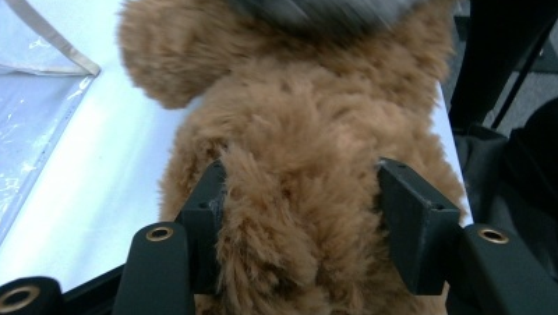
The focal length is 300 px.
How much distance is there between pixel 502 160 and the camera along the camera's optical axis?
0.992 ft

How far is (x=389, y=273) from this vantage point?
0.286 ft

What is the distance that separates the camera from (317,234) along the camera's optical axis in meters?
0.084

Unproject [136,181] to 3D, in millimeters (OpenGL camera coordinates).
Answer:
(-102, -17, -215)

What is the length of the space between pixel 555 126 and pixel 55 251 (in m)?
0.418

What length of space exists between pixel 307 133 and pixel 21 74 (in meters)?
0.306

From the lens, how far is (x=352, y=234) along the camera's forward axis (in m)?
0.084

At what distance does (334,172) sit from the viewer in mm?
91

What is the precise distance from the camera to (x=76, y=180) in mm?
217

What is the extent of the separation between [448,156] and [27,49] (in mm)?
378

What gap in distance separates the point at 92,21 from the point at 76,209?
20.8cm

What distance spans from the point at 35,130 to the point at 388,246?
0.277 metres

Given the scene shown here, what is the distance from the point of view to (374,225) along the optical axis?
0.286 ft

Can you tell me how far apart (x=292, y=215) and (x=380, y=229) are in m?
0.027

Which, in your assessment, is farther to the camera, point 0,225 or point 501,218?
point 501,218

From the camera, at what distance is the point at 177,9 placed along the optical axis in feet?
0.464

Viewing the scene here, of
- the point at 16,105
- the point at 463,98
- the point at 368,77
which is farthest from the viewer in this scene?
the point at 463,98

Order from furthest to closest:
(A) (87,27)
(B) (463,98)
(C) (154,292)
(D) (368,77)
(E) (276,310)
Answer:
(B) (463,98) > (A) (87,27) > (D) (368,77) > (E) (276,310) > (C) (154,292)

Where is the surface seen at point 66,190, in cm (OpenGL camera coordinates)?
(-15.1, -2.3, -21.3)

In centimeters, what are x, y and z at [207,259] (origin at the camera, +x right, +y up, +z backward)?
(-1.8, -2.5, -7.4)

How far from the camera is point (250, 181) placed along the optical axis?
3.34 inches

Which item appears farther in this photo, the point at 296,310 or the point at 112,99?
the point at 112,99

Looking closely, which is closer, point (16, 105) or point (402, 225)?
point (402, 225)
